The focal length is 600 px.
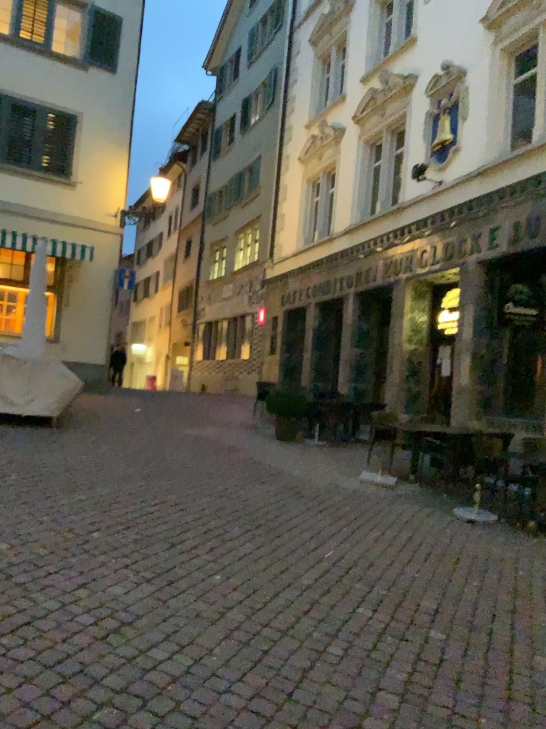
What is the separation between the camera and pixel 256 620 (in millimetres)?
3154

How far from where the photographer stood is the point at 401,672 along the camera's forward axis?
9.28 feet

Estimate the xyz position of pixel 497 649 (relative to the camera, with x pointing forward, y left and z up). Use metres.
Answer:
(3.27, -1.22, -1.58)

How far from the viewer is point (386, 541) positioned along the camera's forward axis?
477 cm

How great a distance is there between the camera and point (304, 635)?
10.1 ft

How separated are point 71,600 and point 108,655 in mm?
541

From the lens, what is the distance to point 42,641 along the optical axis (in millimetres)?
2613

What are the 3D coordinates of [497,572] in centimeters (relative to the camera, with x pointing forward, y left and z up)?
(444, -166, -158)

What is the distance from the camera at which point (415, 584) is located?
13.1ft

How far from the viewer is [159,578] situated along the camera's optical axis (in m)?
3.50

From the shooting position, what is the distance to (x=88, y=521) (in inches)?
168

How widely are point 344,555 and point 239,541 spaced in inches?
30.2

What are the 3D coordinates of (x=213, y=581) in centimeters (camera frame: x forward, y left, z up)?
(359, 35, -133)

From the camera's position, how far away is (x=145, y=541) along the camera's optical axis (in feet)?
13.4
